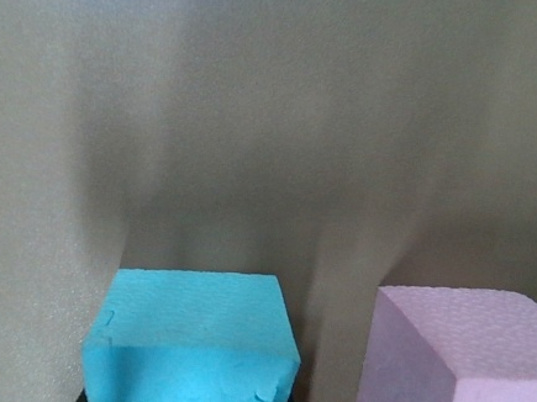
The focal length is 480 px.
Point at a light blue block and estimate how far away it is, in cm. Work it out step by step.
Pixel: (191, 354)
Edge pixels: (87, 389), (290, 389)
Size in the image = 290 − 87 = 203 px
Physical size ≈ 5.4 cm
Distance from the camera = focal length × physical size / size in the image = 480 × 5.4 / 203 = 12.8 cm
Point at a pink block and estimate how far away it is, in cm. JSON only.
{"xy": [478, 373], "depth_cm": 13.3}
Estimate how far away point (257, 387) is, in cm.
12.6
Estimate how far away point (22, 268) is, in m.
0.175
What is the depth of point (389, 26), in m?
0.159
